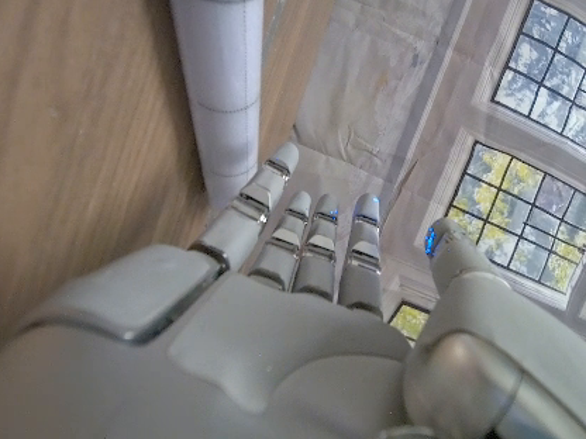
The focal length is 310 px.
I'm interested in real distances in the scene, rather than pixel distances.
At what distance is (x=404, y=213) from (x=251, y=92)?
1.343 ft

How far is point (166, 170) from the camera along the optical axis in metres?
0.182

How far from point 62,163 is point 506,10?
2.048 feet

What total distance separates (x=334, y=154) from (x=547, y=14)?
406 mm

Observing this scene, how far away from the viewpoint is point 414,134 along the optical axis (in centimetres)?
49.7

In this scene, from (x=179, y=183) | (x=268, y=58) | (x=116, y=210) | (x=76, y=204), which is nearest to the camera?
(x=76, y=204)

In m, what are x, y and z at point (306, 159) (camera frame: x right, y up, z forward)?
(0.026, 0.093, 0.527)

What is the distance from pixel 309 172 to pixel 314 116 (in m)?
0.087

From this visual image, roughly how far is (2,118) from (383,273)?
49.7 cm

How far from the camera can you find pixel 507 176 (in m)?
0.482

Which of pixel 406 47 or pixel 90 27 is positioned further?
pixel 406 47

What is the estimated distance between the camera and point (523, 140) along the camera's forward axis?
1.561 ft

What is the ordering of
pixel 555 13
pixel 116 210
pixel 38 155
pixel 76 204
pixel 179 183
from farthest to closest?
pixel 555 13, pixel 179 183, pixel 116 210, pixel 76 204, pixel 38 155

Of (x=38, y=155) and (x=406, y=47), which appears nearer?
(x=38, y=155)

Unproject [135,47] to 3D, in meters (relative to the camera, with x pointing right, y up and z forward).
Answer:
(-0.058, 0.060, 0.128)

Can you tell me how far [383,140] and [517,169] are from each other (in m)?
0.232

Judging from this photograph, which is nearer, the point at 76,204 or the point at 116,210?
the point at 76,204

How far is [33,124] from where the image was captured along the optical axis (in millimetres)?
101

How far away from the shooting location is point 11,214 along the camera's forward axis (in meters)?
0.105

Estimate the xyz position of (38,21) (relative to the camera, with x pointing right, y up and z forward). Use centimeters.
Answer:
(-6.5, 4.8, 9.2)

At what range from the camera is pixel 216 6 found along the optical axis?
12.1cm

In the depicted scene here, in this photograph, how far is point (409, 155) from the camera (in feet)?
1.641

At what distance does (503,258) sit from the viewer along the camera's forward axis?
1.625ft
